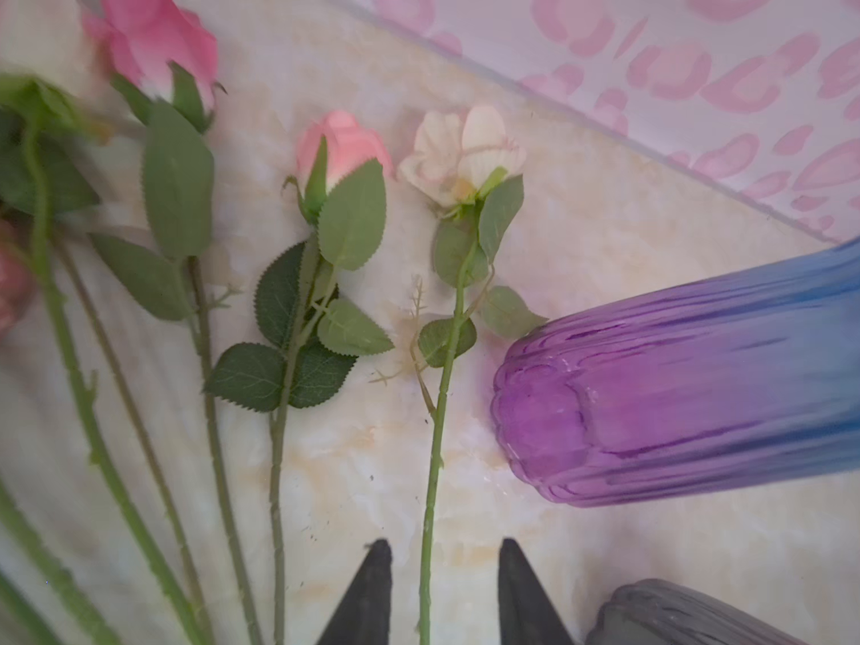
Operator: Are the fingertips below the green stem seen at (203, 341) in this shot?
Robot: Yes.
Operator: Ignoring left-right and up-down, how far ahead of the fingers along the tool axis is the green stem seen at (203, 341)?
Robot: 11.5 cm.
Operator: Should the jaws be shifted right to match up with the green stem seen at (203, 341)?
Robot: No.
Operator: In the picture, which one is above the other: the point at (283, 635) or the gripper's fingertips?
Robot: The gripper's fingertips.
